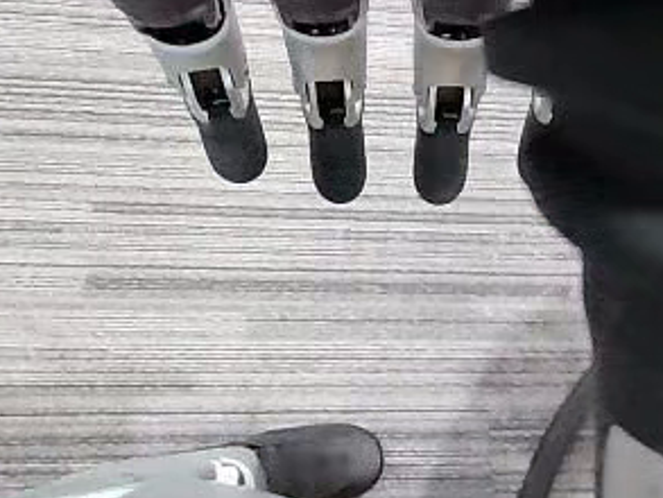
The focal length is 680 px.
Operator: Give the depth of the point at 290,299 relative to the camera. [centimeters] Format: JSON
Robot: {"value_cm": 60.6}
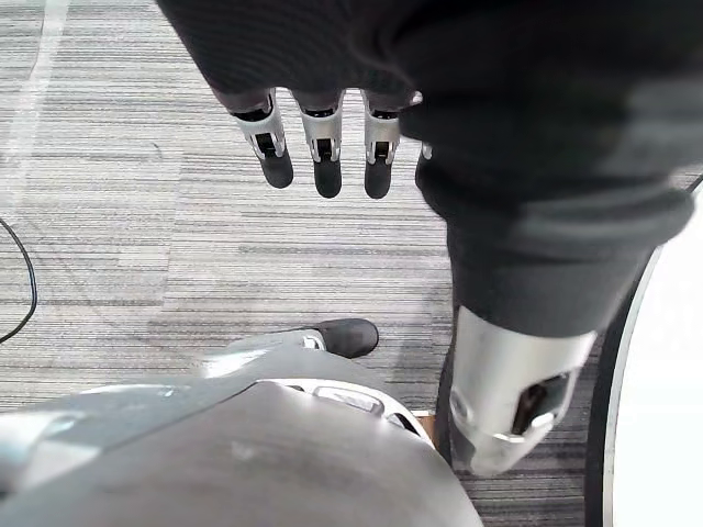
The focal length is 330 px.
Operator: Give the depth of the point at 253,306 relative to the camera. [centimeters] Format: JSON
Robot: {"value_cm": 57.9}
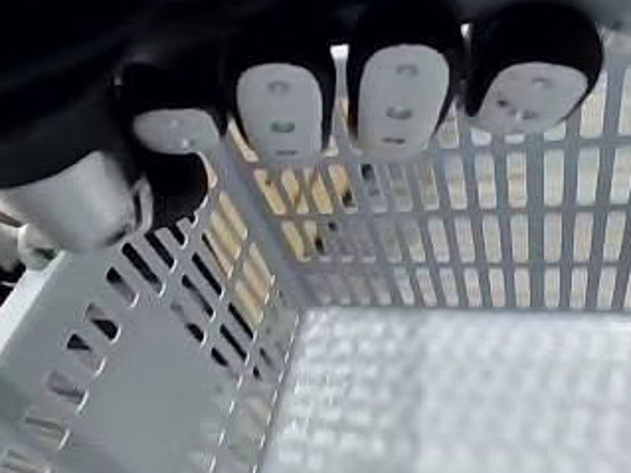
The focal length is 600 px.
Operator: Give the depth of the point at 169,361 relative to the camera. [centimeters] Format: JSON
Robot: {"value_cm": 28.4}
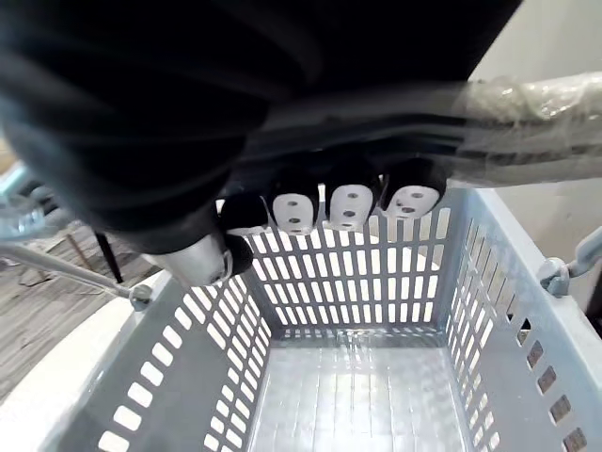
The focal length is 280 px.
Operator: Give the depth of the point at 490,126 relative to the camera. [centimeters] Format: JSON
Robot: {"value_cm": 7.0}
